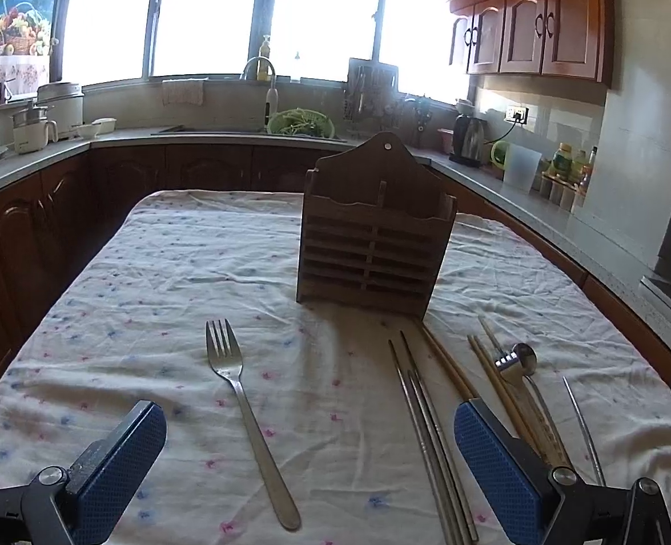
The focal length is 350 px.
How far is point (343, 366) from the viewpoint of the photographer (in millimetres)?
297

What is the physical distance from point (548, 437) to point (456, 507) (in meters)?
0.12

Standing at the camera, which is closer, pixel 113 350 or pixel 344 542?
pixel 344 542

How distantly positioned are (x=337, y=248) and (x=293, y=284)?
0.280 ft

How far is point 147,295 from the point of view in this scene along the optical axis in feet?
1.11

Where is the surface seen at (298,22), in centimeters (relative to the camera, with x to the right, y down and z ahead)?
(-17.4, -144.9, 165.3)

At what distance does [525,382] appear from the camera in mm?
304

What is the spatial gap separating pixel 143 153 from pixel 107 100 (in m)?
0.79

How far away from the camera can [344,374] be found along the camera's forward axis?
0.947ft

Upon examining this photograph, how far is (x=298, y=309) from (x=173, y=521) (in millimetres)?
244

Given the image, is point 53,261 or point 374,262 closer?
point 374,262

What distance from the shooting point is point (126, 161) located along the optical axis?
1.21 metres

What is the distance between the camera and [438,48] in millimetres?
1759

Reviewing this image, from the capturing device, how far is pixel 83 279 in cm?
34.7

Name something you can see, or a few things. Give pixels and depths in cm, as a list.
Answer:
- fork [246, 415]: 23.0 cm
- wooden holder [372, 246]: 34.5 cm

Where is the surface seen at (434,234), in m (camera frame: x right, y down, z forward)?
(0.096, -0.038, 0.334)

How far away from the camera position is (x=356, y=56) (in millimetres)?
1780

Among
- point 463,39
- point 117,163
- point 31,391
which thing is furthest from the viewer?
point 463,39
